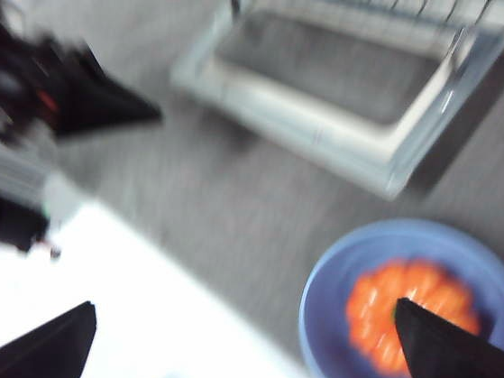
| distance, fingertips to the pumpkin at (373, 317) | 0.176 m. |
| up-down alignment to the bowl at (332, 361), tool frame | 0.131 m down. |
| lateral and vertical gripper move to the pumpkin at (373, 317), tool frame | 0.085 m to the right, then 0.090 m down. |
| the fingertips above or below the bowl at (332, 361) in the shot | Above. |
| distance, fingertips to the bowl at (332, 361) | 0.195 m. |
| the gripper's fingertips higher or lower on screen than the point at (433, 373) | Higher. |
